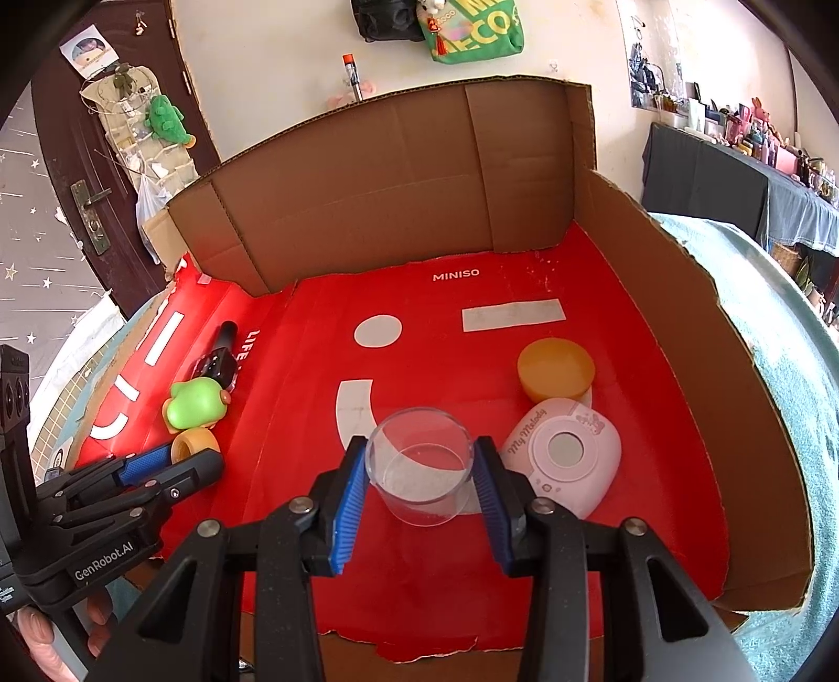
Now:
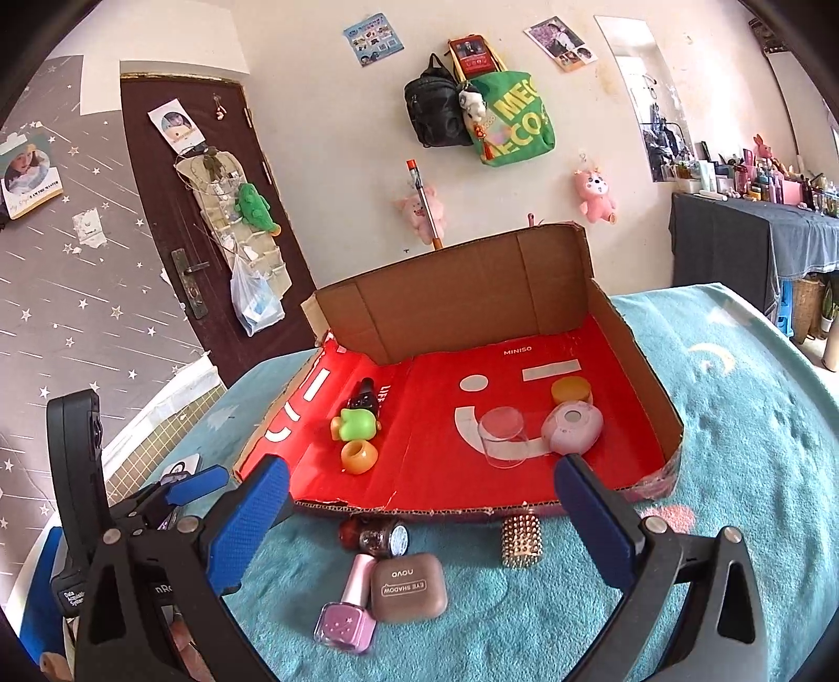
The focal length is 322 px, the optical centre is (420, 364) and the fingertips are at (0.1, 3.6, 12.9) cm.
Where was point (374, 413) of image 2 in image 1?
[224, 382]
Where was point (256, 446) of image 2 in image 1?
[81, 454]
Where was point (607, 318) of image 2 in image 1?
[626, 234]
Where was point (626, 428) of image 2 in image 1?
[661, 454]
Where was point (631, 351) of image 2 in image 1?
[699, 305]
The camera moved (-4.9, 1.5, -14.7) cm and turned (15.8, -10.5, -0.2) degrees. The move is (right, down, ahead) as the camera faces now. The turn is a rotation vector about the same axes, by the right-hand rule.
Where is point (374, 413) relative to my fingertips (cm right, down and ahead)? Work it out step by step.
Same point in image 1: (224, 382)
Lens distortion: too large to triangulate
Estimated depth ~ 34.8 cm
Right of the camera = (x - centre x) * depth / focal length = (374 - 420) * 34.8 / 322 = -5.0 cm
Down from the camera = (y - centre y) * depth / focal length = (413 - 364) * 34.8 / 322 = 5.3 cm
From the fingertips = (right, down, depth) - fingertips = (-5.0, 5.3, 34.8) - (0.1, 3.6, 12.9) = (-5.1, 1.7, 21.9) cm
Would the fingertips close on that exact spot? no
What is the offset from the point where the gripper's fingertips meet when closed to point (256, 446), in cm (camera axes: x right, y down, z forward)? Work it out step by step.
Same point in image 1: (81, 454)
Lens distortion: too large to triangulate
Estimated depth ~ 28.7 cm
Right of the camera ~ -16.6 cm
Down from the camera ~ 8.3 cm
From the fingertips = (right, down, depth) - fingertips = (-16.6, 8.3, 28.7) - (0.1, 3.6, 12.9) = (-16.7, 4.7, 15.8) cm
Would the fingertips close on that exact spot? no
